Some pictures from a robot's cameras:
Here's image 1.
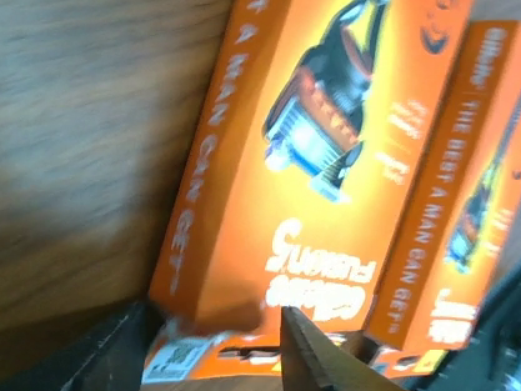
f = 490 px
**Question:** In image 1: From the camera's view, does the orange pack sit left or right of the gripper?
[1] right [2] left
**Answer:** [1] right

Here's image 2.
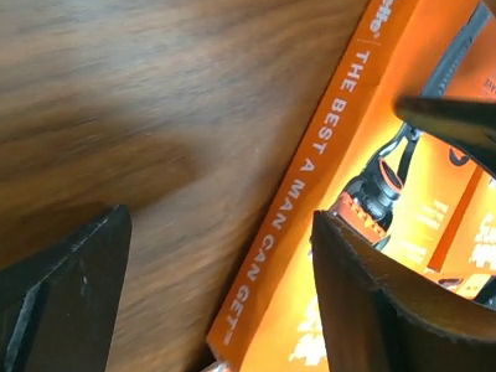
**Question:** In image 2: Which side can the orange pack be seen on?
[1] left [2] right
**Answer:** [2] right

